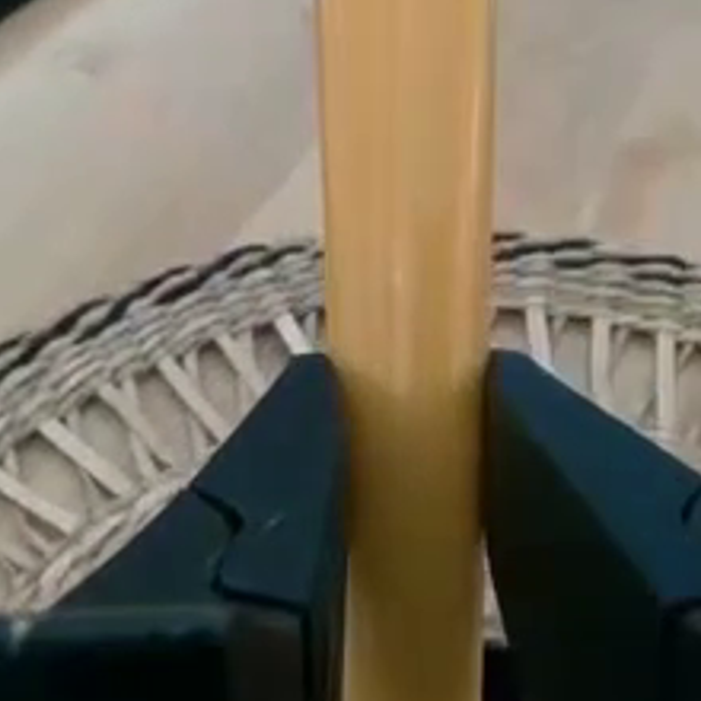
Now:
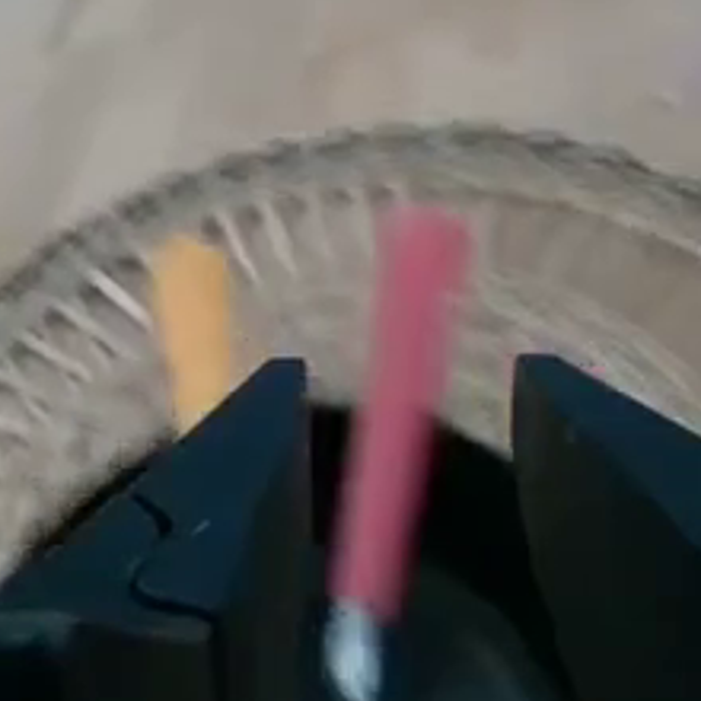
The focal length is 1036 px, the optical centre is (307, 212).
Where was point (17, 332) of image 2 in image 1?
[152, 346]
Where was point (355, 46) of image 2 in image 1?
[688, 150]
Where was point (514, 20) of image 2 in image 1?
out of view
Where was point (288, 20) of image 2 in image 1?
[605, 91]
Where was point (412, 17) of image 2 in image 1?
out of view
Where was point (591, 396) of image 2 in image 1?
on the gripper
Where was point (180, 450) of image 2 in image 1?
on the gripper
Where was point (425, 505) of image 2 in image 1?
out of view
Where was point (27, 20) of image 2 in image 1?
out of view
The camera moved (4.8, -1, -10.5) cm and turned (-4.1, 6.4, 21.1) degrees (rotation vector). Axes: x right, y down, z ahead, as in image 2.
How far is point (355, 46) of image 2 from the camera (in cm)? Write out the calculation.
Same point in image 1: (688, 150)
Lens distortion: small
Corrected for the turn = (688, 150) rotated by (4.1, -6.4, -21.1) degrees = (508, -30)
Disparity in x = 508 - 355 = 153 px
Pixels from centre = 508 - 307 = 201 px
Depth = (focal length · move right - pixels from centre · move ahead) / disparity = (1036 · 4.8 - 201 · (-10.5)) / 153 = (4972.8 - (-2110.5)) / 153 = 7083.3 / 153 = 46.3 cm
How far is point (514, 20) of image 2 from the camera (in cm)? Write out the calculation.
Same point in image 1: out of view, so can't triangulate
Depth ≈ 44.4 cm
